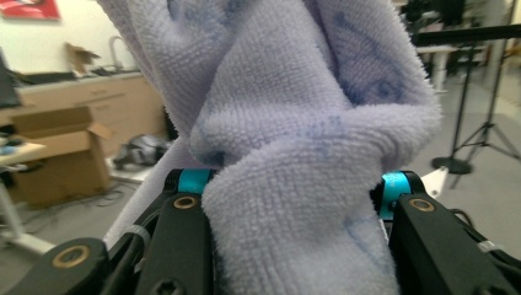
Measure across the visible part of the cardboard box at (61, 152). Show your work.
True size ≈ 68.0 cm
Edges: (56, 111), (68, 199)
Size in pixels = √((68 - 56)² + (199 - 111)²) = 89 px
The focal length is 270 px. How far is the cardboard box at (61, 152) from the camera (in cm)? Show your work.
Distance from the camera = focal length · true size / size in pixels = 270 · 68.0 / 89 = 206.3 cm
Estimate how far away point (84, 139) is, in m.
1.905
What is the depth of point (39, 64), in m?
2.523
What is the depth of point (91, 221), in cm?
175.1
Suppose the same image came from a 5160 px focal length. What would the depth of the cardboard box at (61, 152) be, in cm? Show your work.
Distance from the camera = focal length · true size / size in pixels = 5160 · 68.0 / 89 = 3942.5 cm
